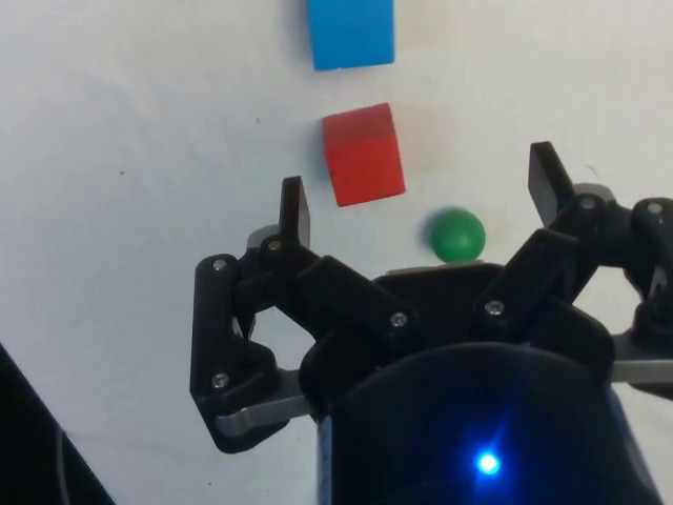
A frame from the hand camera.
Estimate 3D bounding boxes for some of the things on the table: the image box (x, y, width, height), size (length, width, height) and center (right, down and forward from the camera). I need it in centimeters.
1. red cube: [323, 103, 82, 103], [4.9, 4.8, 5.1], [1.9, -7.1, 45.4] cm
2. green ball: [430, 208, 56, 55], [4.0, 3.2, 3.9], [9.3, -1.9, 50.3] cm

